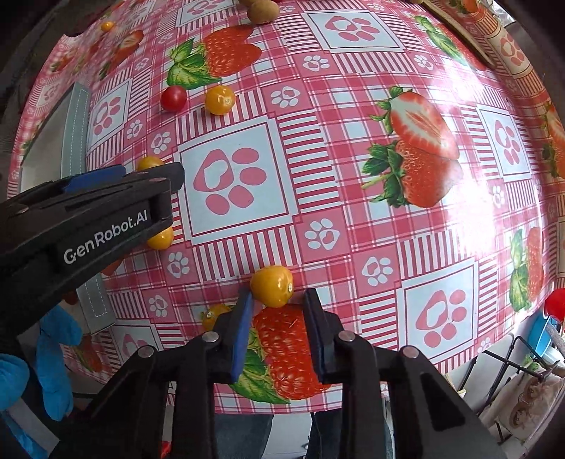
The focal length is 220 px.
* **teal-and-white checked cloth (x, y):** not in the image
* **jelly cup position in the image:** not found
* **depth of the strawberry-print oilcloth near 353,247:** 12 centimeters
